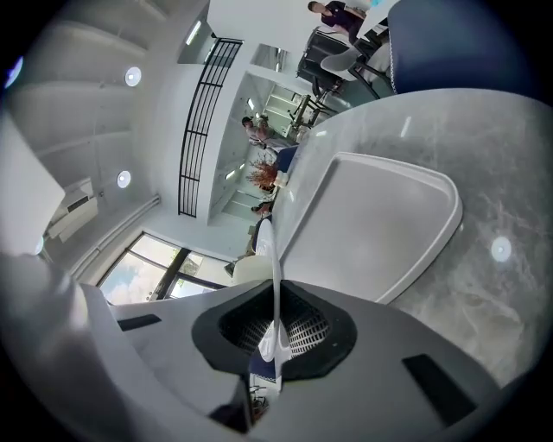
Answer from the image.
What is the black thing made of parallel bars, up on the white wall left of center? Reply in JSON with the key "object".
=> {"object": "railing"}
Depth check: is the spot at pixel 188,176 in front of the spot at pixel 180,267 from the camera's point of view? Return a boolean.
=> False
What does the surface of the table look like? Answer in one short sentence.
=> It is a grey, marble-patterned tabletop with a curved edge.
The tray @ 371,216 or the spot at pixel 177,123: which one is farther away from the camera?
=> The spot at pixel 177,123.
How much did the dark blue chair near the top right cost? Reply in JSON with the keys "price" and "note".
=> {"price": null, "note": "The photo doesn't show what the chair cost."}
